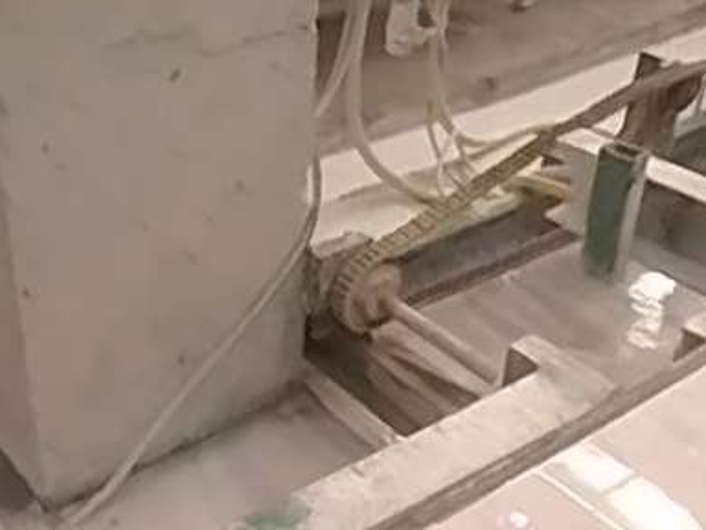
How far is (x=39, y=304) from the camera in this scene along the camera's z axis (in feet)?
4.887

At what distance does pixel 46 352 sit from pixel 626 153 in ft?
2.883

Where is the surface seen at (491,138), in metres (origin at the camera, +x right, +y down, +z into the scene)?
(0.347, -0.324, 2.841)

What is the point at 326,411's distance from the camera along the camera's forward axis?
1.934m

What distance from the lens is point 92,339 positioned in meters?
1.586

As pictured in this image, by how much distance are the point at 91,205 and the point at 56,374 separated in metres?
0.286

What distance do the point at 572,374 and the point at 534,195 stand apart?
4.564 ft

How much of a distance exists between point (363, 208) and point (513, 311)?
540 mm

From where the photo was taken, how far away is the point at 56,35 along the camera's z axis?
4.332 feet

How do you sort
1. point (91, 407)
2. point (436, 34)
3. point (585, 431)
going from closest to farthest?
point (585, 431) < point (91, 407) < point (436, 34)

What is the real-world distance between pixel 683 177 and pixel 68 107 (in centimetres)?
84.3

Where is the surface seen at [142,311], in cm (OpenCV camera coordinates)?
(-32.9, 7.3, 162.0)

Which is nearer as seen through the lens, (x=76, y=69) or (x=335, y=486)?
(x=335, y=486)

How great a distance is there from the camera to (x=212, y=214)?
1.631 m

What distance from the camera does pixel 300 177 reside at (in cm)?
172.3

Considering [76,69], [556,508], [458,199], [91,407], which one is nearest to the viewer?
[556,508]

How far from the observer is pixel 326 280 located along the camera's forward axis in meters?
1.778

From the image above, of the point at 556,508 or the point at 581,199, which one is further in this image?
the point at 581,199

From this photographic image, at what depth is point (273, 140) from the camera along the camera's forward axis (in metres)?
1.647

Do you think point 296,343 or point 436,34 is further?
point 436,34

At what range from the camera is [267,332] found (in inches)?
71.99

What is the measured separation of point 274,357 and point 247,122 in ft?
1.570

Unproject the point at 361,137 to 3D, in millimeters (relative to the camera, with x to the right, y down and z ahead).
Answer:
(14, -336, 2840)
